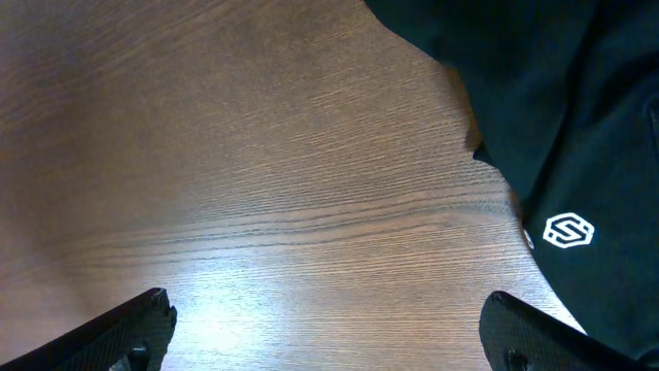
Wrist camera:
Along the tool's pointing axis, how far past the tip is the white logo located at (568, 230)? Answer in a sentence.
Along the gripper's pointing direction, the white logo located at (568, 230) lies ahead of the fingertips by 8.3 centimeters.
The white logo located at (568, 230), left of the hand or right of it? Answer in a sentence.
Relative to the gripper, the white logo located at (568, 230) is on the right.
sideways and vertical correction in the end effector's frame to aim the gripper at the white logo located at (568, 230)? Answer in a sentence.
The alignment correction needed for the white logo located at (568, 230) in the gripper's own frame is 13.2 centimeters right and 2.7 centimeters down.
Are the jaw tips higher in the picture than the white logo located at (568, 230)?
No.
